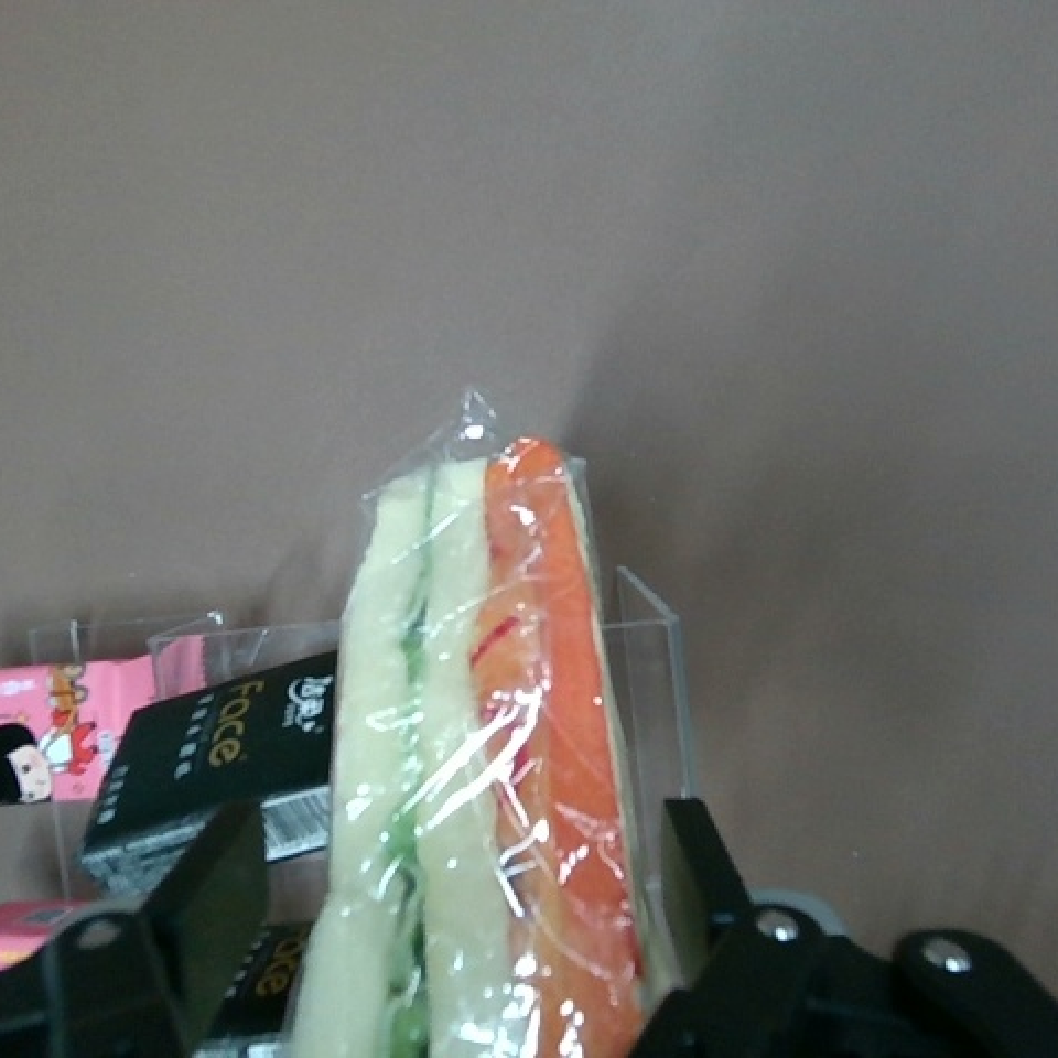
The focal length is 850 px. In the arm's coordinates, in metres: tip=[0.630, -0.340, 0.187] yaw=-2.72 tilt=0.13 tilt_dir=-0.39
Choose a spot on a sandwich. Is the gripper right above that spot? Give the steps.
Sandwich: at (481, 750)
Where the gripper would land: (469, 821)
Offset right in the picture ≈ 0.004 m
Offset up in the picture ≈ 0.017 m
Picture right, in the arm's axes = (cos(yaw), sin(yaw)) = (cos(-2.72), sin(-2.72)) = (-0.912, -0.409)
Picture up, in the arm's axes = (-sin(yaw), cos(yaw)) = (0.409, -0.912)
Move = offset right × picture right + offset up × picture up = 0.004 × (-0.912, -0.409) + 0.017 × (0.409, -0.912) = (0.003, -0.017) m
Goal = tip + move = (0.630, -0.340) + (0.003, -0.017) = (0.633, -0.357) m
Length of the move = √(0.003² + (-0.017)²) = 0.017 m
Lined up (within 0.02 m)? 0.017 < 0.02, so yes
